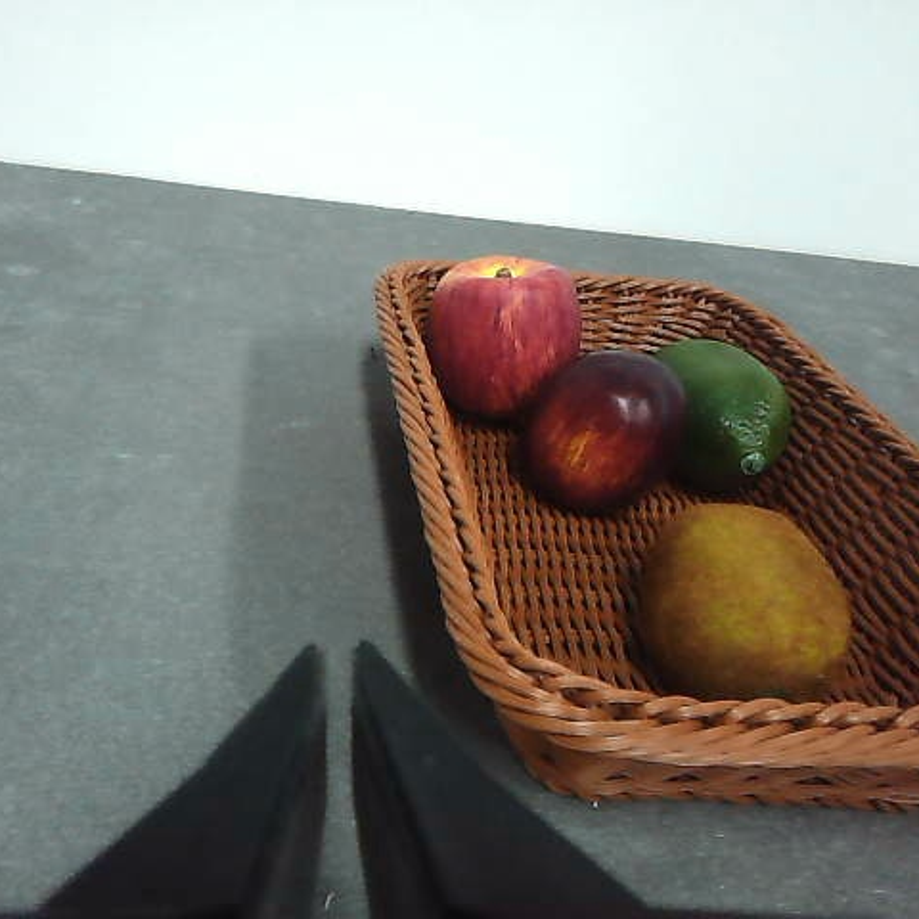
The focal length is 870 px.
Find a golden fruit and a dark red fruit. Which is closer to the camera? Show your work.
Golden fruit: at (743, 600), depth ≈ 25.2 cm
Dark red fruit: at (604, 424), depth ≈ 32.5 cm
Comparison: 25.2 < 32.5
Answer: golden fruit
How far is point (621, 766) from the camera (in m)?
0.23
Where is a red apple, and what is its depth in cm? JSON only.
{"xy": [502, 330], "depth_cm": 36.7}
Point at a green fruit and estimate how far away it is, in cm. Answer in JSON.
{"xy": [728, 408], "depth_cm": 35.2}
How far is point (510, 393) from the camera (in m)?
0.38
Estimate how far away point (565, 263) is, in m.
0.66
